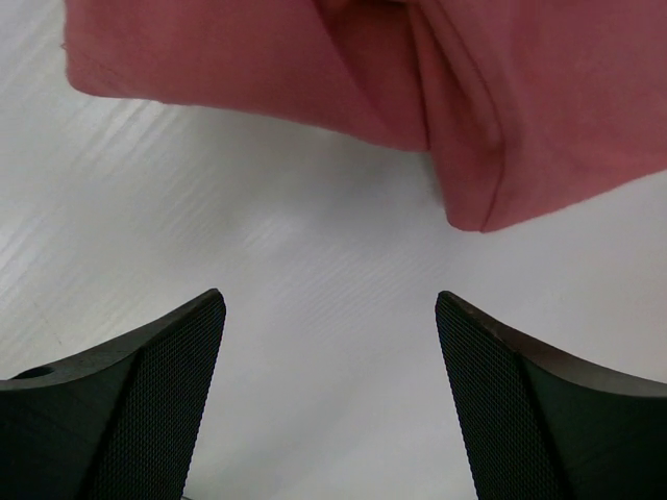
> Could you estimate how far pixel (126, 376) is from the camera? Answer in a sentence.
From where the picture was taken, pixel (126, 376) is about 82 mm away.
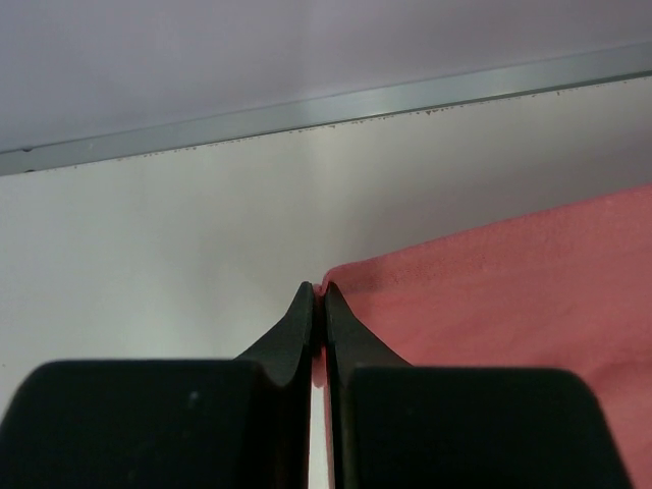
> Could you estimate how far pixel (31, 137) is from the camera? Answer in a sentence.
From where the picture was taken, pixel (31, 137) is about 321 mm away.
